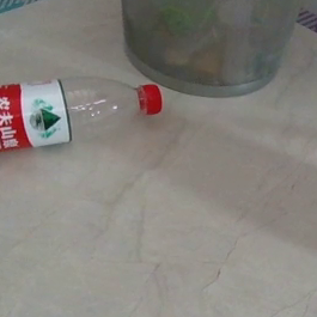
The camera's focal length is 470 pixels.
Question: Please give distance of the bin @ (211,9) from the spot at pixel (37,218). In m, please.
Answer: Approximately 0.276 m

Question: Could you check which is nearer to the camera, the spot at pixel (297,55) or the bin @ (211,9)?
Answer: The bin @ (211,9)

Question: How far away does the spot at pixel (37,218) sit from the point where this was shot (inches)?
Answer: Approximately 17.4 in

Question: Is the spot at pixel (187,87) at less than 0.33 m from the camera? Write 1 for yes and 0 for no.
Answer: 0

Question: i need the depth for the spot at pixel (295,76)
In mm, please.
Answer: Approximately 636 mm

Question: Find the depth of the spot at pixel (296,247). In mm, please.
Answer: Approximately 431 mm

